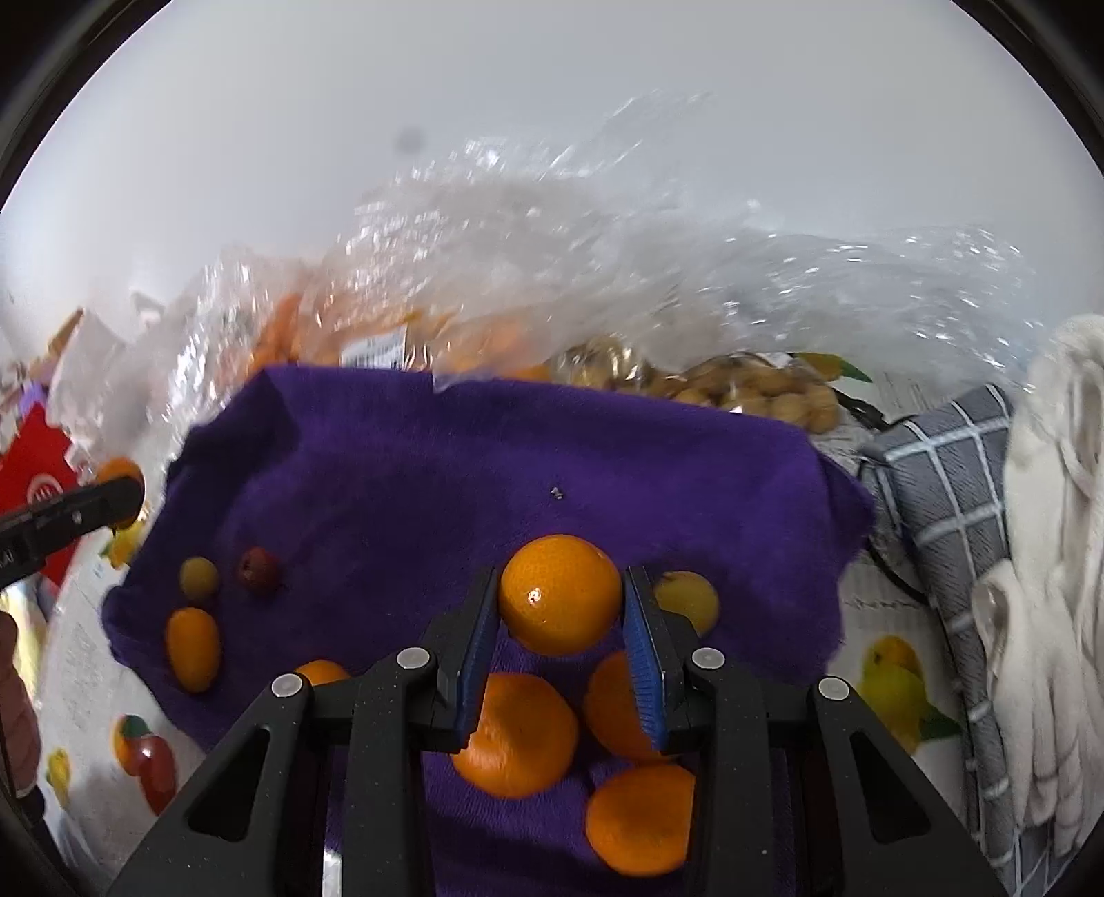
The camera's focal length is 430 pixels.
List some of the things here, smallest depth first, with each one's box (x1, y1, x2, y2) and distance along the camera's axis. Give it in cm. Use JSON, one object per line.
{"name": "small green-yellow fruit", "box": [654, 571, 720, 637], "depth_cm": 13.8}
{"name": "small red fruit", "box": [237, 547, 282, 595], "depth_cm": 15.9}
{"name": "purple cloth", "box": [103, 368, 871, 897], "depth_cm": 19.8}
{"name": "bag of nuts", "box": [550, 337, 840, 434], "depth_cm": 20.1}
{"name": "clear plastic bag", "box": [299, 97, 1038, 387], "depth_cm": 21.5}

